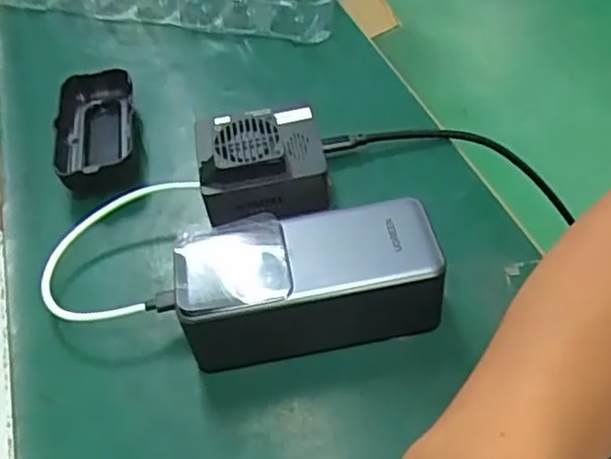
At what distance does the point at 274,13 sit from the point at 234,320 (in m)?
0.301

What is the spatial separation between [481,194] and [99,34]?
34.7cm

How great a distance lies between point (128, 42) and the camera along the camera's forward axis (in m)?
0.532

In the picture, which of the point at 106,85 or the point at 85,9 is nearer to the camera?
the point at 106,85

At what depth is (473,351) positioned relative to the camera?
1.109 feet

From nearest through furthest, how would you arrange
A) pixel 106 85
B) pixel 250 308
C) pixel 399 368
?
1. pixel 250 308
2. pixel 399 368
3. pixel 106 85

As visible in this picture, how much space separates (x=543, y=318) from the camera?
0.265 metres

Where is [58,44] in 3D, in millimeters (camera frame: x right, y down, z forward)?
(-205, -154, 540)

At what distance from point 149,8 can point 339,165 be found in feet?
0.818

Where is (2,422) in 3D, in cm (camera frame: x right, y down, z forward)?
(-15.2, 9.7, 32.6)

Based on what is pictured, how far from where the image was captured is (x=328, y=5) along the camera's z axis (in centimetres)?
50.3

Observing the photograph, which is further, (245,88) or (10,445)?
(245,88)

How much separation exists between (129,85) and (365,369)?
0.277 meters

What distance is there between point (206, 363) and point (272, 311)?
0.051 metres

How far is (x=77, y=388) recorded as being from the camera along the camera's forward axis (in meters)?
0.335

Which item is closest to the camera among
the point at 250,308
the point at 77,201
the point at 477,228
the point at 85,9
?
the point at 250,308

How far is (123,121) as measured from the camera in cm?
45.6

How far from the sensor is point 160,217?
16.51 inches

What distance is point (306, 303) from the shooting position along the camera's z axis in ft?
1.012

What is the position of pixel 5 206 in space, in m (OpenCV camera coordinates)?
(-0.197, -0.015, 0.426)

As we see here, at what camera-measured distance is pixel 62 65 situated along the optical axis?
1.679ft

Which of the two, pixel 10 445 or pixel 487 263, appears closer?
pixel 10 445

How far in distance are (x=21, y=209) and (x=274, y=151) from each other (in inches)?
6.95
